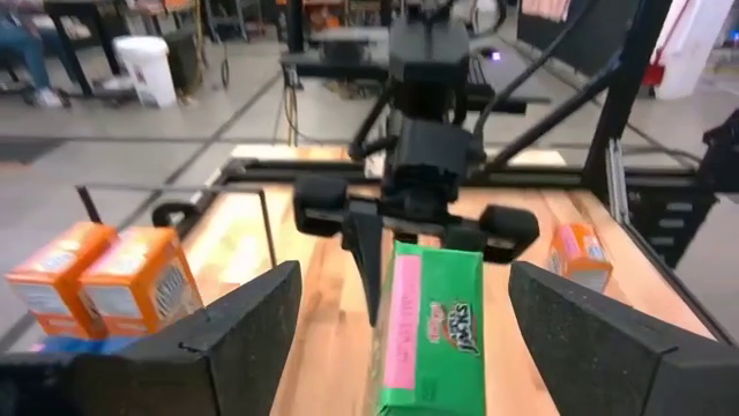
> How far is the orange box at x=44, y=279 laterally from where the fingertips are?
Left: 10.7 inches
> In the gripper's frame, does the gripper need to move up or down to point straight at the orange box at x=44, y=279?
Down
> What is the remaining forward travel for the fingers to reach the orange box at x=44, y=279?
~6.3 inches
